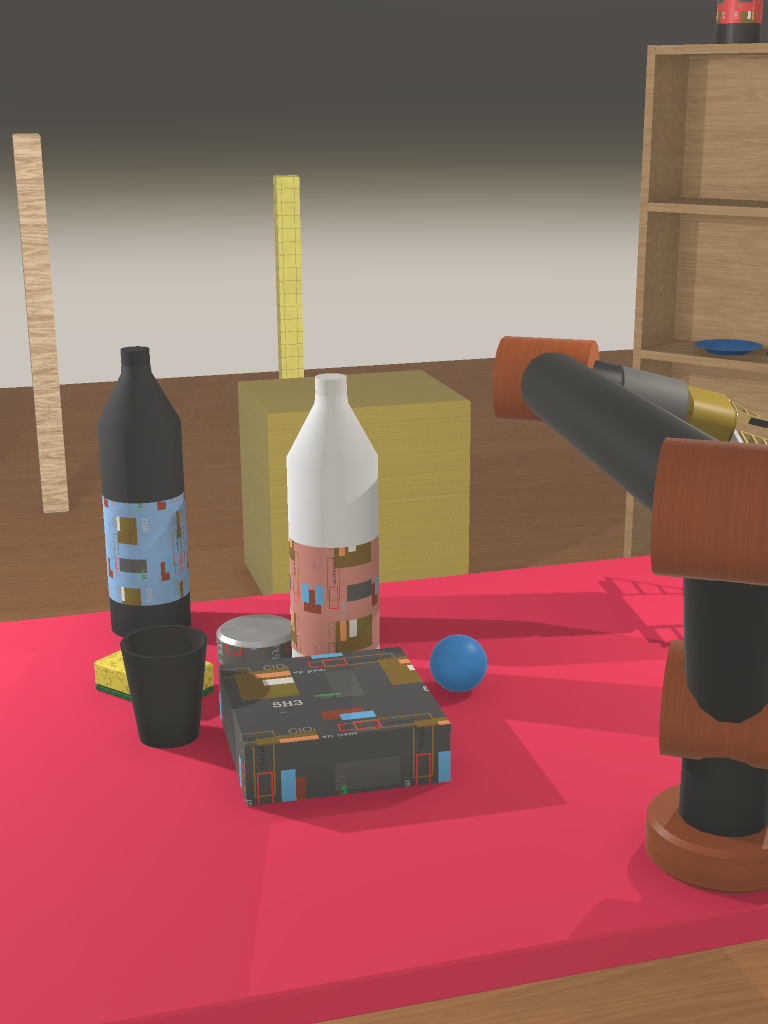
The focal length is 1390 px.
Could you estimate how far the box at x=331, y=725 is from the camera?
1.18 meters
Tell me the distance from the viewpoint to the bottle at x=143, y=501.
1.46 meters
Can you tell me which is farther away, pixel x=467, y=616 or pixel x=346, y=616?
pixel x=467, y=616
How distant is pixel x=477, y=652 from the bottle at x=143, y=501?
0.39 meters
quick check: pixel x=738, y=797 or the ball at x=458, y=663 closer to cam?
pixel x=738, y=797
